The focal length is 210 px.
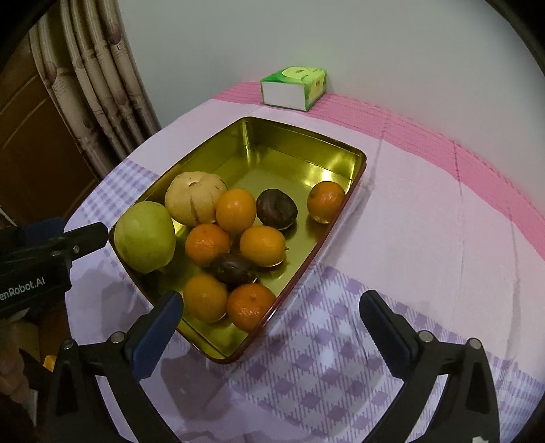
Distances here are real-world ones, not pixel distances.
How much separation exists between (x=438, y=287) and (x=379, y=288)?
73 mm

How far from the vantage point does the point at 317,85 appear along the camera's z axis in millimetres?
342

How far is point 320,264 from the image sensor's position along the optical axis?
0.187 metres

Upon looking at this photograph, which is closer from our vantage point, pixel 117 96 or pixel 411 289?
pixel 411 289

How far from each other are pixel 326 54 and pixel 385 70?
0.132 meters

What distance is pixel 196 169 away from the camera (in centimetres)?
23.8

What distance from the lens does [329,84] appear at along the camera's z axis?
0.380m

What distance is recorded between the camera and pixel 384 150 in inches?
10.71

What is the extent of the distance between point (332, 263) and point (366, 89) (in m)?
0.396

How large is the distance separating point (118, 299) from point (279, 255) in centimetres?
18.6

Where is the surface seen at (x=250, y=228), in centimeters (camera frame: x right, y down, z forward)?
(-1.7, -0.2, 18.1)

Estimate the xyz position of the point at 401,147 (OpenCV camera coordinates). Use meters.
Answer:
(0.214, -0.136, 0.276)

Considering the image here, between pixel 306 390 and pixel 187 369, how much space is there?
0.329 feet

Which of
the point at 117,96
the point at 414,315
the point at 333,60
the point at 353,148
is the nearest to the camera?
the point at 414,315

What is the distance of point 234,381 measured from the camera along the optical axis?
136 millimetres

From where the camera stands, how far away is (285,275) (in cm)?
18.5

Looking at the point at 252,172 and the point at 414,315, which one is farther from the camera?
the point at 252,172

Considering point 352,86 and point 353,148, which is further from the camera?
point 352,86

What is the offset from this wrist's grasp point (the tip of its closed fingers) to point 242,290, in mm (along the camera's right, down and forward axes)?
(-22, 8, 20)

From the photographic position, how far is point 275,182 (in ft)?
0.810

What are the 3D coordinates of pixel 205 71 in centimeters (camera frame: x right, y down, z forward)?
(-21.3, -51.5, 51.1)

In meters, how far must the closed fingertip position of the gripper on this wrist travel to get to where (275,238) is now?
0.053

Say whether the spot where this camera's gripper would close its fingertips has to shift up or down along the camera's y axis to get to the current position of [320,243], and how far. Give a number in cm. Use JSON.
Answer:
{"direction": "up", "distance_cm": 2.8}

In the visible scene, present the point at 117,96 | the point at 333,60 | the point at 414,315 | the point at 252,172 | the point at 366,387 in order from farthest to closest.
1. the point at 117,96
2. the point at 333,60
3. the point at 252,172
4. the point at 414,315
5. the point at 366,387

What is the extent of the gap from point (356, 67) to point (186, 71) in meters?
0.575

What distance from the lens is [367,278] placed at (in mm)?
174

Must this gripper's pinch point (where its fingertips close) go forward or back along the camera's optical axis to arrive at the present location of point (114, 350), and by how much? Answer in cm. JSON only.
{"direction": "back", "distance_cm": 7.7}
